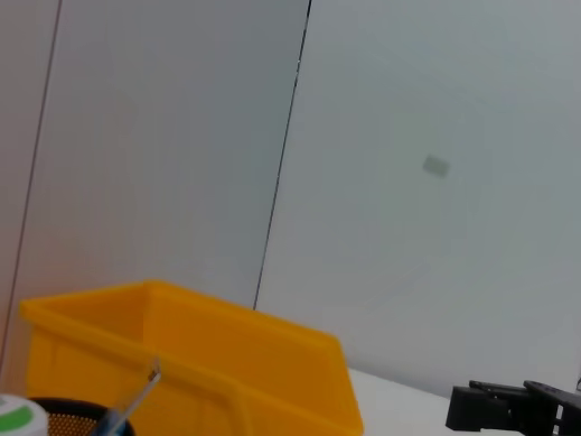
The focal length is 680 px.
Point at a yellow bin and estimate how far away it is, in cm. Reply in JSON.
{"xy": [191, 348], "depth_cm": 57.0}
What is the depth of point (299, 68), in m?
0.873
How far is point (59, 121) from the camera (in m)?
0.508
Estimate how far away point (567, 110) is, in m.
0.780
